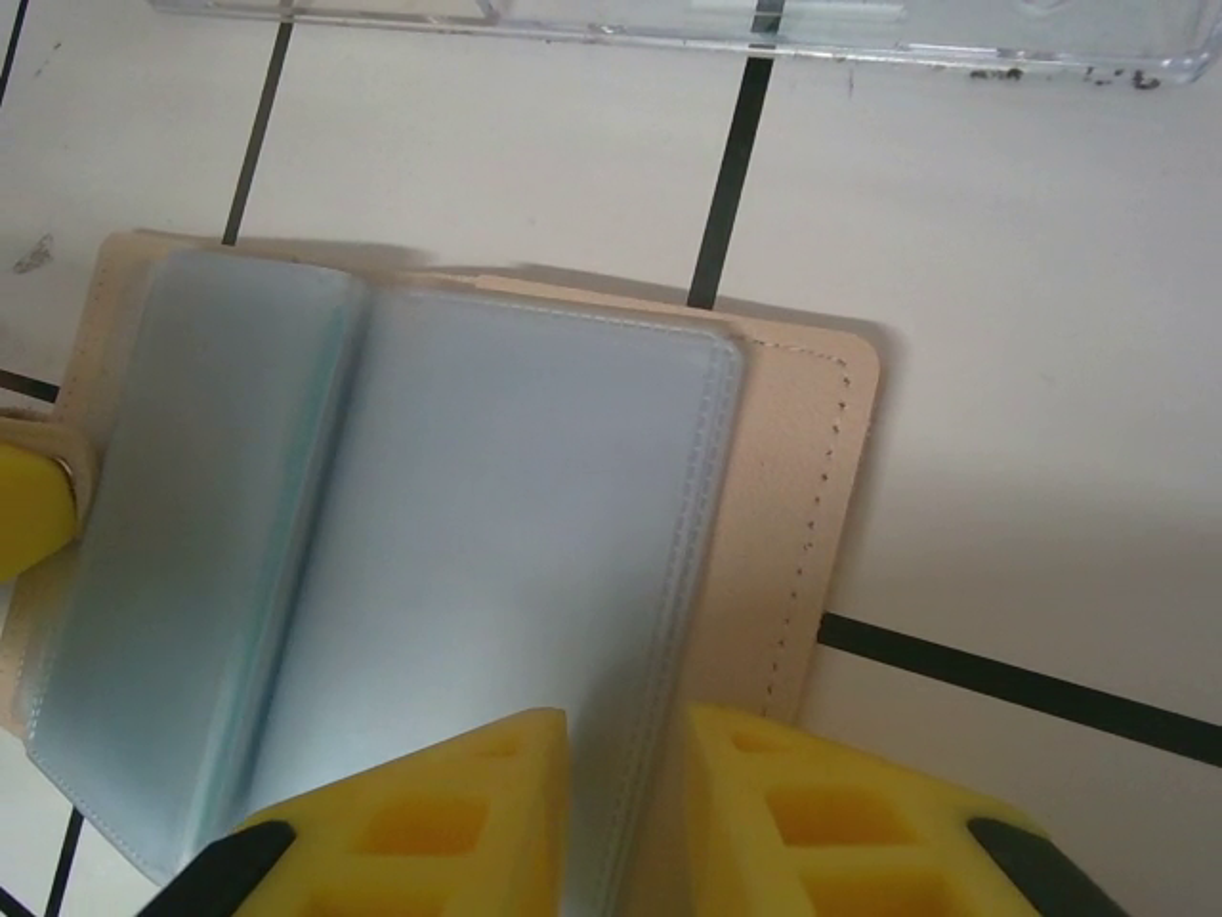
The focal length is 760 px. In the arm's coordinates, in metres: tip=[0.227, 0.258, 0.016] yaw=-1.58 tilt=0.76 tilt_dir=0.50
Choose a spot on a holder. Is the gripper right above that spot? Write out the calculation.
Holder: at (518, 554)
Spot straight below the gripper: (635, 741)
Gap right in the picture ≈ -0.016 m
Gap up in the picture ≈ 0.024 m
Picture right, in the arm's axes = (cos(yaw), sin(yaw)) = (cos(-1.58), sin(-1.58)) = (-0.009, -1.000)
Picture up, in the arm's axes = (-sin(yaw), cos(yaw)) = (1.000, -0.009)
Move = gap right × picture right + gap up × picture up = -0.016 × (-0.009, -1.000) + 0.024 × (1.000, -0.009) = (0.024, 0.016) m
Goal = tip + move = (0.227, 0.258) + (0.024, 0.016) = (0.251, 0.274) m
Distance to move = √(0.024² + 0.016²) = 0.029 m
Lined up (within 0.02 m)? 0.029 ≥ 0.02, so no
